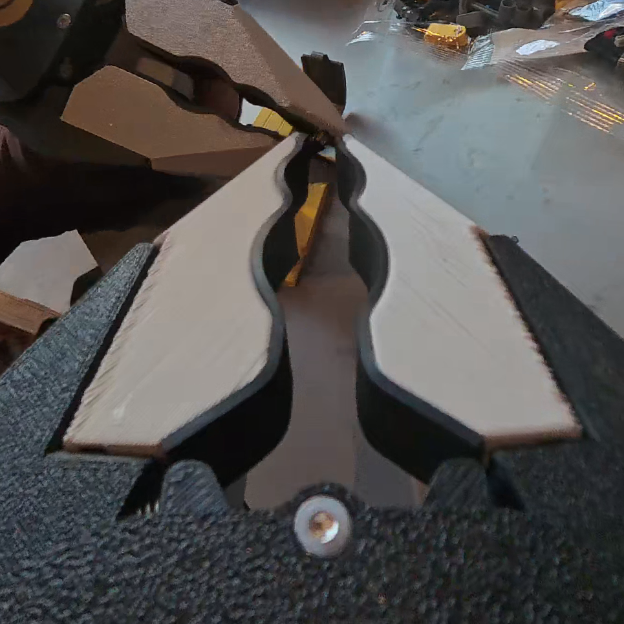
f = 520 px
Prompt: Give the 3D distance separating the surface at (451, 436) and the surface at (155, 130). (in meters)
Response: Straight line: 0.139 m.

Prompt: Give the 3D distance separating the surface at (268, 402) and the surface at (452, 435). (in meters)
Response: Straight line: 0.024 m.

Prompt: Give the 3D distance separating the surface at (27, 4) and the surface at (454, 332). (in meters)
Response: Straight line: 0.192 m.

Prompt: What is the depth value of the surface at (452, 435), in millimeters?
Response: Around 70 mm.

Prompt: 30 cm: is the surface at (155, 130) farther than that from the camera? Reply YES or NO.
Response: NO

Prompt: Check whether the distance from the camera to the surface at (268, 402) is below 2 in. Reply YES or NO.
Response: NO

